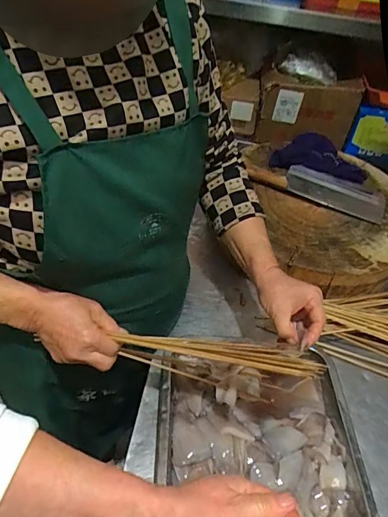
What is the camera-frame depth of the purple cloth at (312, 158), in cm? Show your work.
Edges: (269, 157), (366, 175)
Real span parallel to the image plane ~ 21.3 cm
Span in pixels = sqrt((366 - 269)**2 + (175 - 157)**2) = 99 px
Focal length ~ 410 px
Depth = focal length * real span / span in pixels = 410 * 21.3 / 99 = 88.2 cm
